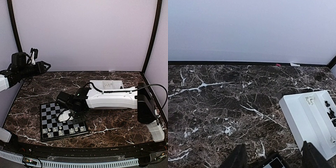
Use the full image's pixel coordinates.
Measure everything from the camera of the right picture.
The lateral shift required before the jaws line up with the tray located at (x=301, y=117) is 10.9 centimeters right.
